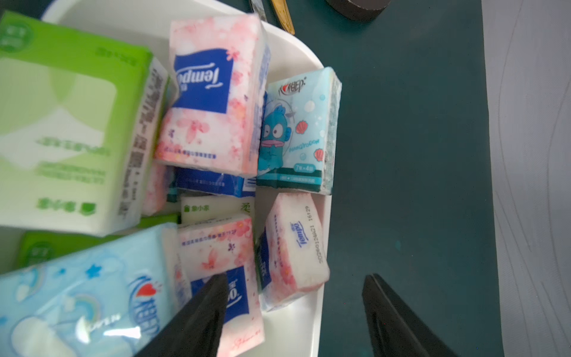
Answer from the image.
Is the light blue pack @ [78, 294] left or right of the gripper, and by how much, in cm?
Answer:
left by 8.7cm
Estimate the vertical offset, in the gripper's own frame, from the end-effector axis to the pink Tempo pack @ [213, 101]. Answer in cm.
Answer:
up by 7.4cm
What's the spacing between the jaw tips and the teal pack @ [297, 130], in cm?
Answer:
8.7cm
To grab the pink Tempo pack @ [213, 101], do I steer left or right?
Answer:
left
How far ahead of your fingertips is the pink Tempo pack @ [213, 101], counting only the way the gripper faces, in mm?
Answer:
41mm
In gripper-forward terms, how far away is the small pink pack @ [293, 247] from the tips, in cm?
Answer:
2.7cm
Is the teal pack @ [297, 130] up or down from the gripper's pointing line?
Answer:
up
